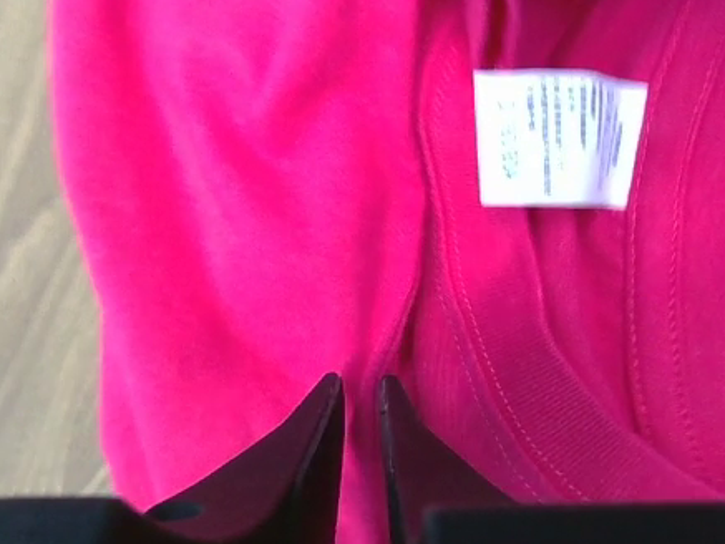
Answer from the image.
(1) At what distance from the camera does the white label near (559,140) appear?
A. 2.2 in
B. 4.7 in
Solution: B
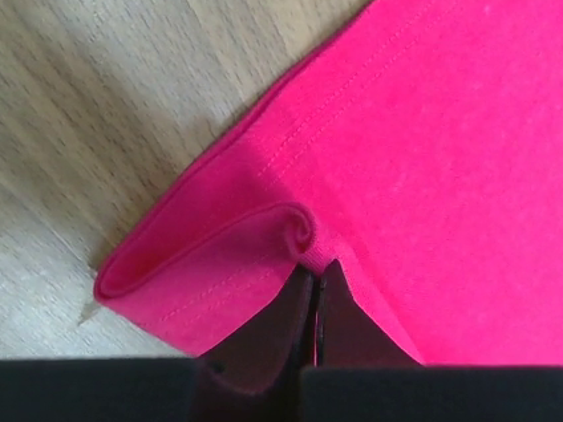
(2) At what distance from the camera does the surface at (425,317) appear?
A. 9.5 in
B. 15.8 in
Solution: A
